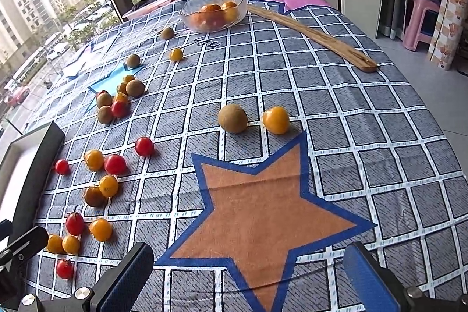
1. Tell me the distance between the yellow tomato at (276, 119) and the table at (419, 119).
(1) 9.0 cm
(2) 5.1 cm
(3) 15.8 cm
(3)
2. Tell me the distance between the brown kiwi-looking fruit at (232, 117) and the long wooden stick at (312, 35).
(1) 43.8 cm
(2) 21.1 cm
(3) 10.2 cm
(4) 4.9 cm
(2)
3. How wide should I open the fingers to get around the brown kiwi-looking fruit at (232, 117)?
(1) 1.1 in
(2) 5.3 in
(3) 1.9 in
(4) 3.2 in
(1)
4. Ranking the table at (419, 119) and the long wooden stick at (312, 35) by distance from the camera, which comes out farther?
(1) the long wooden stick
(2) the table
(1)
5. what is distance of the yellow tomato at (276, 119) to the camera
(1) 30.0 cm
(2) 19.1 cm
(2)
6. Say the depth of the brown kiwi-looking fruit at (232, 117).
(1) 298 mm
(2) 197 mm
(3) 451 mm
(2)
